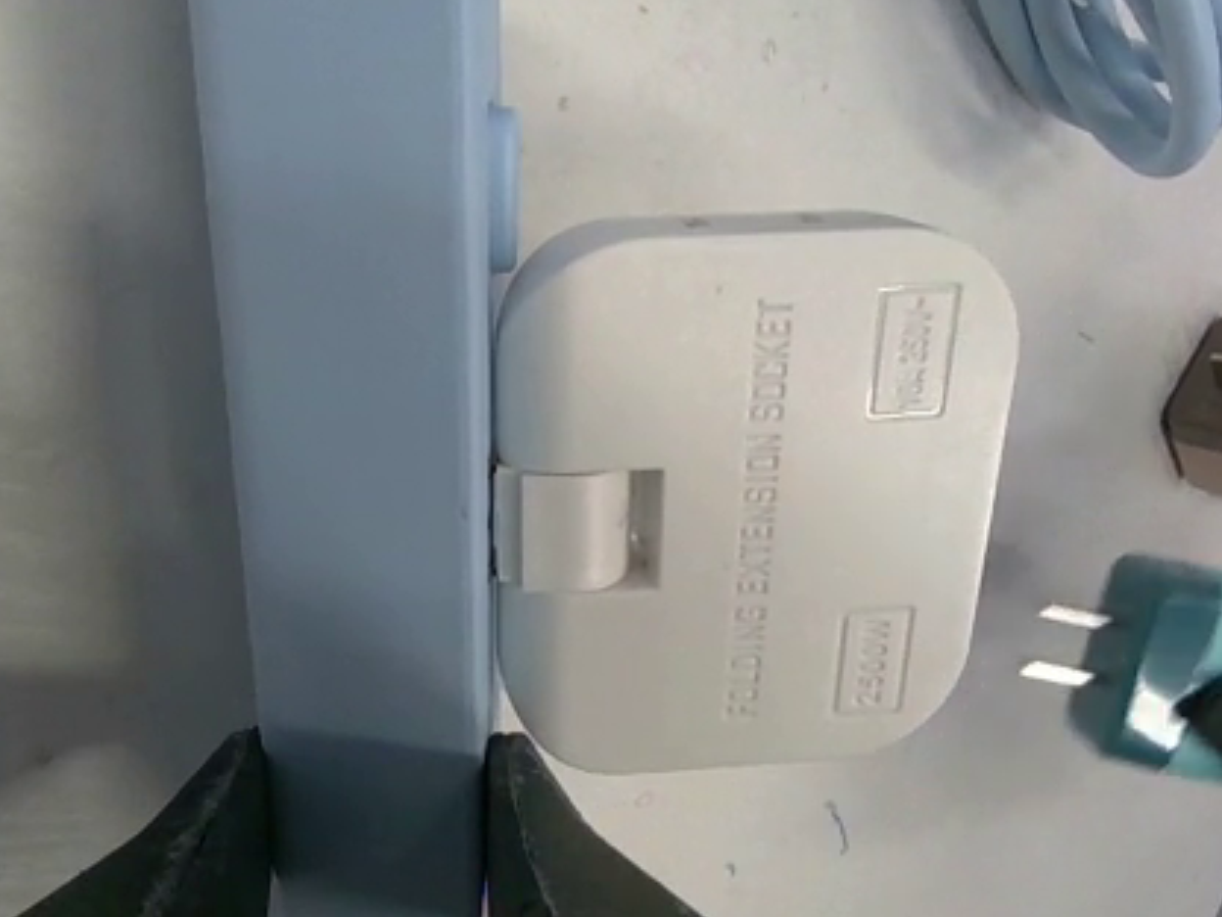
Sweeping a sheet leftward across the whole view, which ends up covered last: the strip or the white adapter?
The strip.
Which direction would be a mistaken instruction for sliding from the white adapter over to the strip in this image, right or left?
Right.
